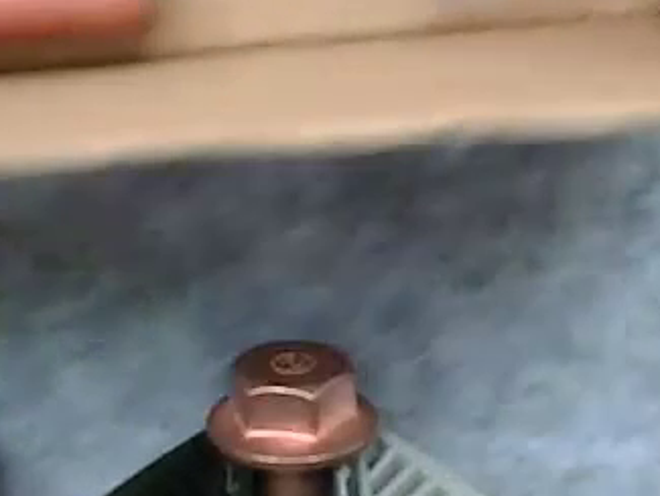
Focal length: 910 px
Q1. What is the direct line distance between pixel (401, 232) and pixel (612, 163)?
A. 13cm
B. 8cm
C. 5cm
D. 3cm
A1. D

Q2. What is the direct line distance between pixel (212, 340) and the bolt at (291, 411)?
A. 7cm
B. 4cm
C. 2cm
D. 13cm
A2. C

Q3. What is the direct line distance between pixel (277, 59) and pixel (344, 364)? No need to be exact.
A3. 4cm

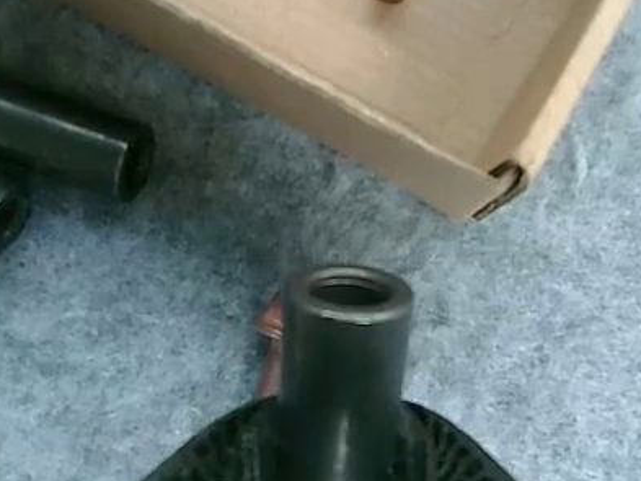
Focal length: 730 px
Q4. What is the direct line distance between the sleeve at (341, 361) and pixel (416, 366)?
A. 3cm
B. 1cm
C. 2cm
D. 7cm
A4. D

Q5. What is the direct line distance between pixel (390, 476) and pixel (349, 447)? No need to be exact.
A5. 1cm

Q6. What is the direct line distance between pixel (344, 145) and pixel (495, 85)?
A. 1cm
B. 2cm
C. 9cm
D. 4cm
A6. D

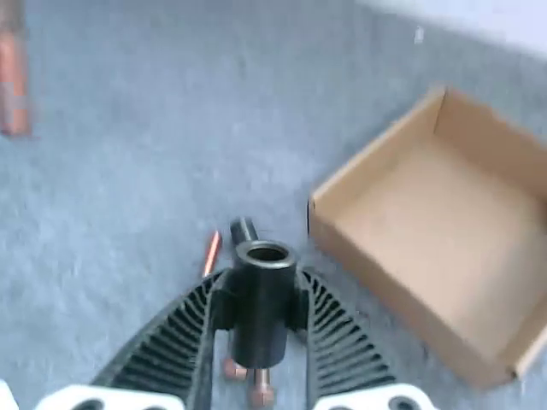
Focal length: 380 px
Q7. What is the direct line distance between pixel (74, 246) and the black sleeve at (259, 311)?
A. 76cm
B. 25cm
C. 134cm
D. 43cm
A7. B

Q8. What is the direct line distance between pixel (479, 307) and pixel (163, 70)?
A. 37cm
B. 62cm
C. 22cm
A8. A

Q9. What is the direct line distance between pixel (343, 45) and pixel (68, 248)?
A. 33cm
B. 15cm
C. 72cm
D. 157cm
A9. A

